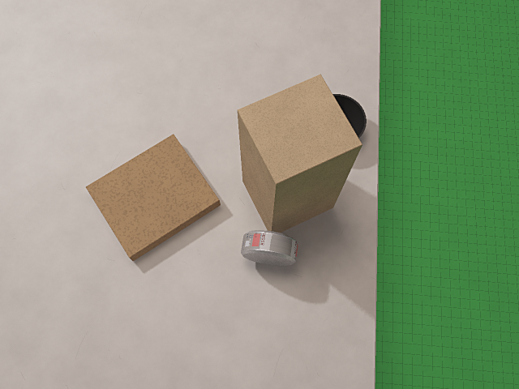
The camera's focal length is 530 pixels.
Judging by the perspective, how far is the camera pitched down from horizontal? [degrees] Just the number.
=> 72
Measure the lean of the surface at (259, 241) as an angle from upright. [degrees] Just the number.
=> 67
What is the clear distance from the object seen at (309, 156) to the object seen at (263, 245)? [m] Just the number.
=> 0.01
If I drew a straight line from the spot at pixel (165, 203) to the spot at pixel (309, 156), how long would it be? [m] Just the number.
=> 0.31
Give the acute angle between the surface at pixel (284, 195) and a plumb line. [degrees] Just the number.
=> 0
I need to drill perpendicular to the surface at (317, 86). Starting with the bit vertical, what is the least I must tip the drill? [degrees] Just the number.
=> 0
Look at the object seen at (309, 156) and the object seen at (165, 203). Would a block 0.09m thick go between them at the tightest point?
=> no
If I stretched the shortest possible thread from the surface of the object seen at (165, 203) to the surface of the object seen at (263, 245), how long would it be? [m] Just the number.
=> 0.07
